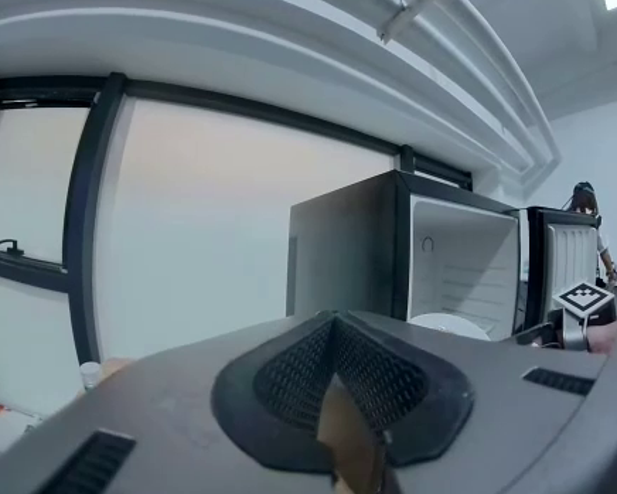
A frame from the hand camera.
camera depth of the fridge at <411, 256> (centimetres): 20.3
sensor-to-surface at <479, 108> distance (centimetres): 99.2
the fridge at <411, 256> / the surface at <382, 289> distance (centimetres): 4.4
